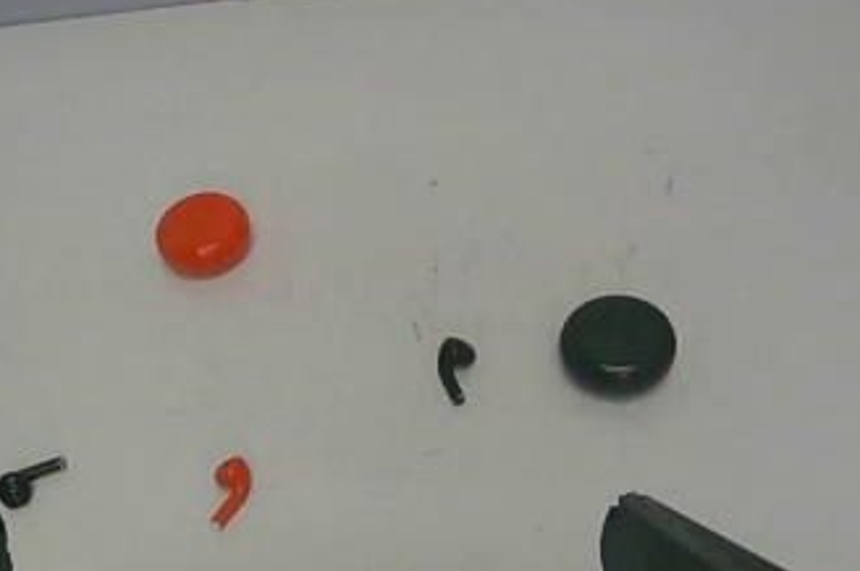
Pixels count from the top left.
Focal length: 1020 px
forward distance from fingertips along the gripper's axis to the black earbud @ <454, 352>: 22 cm.
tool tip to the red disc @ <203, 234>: 38 cm.
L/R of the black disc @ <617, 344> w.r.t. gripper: Right.
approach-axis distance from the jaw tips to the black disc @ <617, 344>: 21 cm.
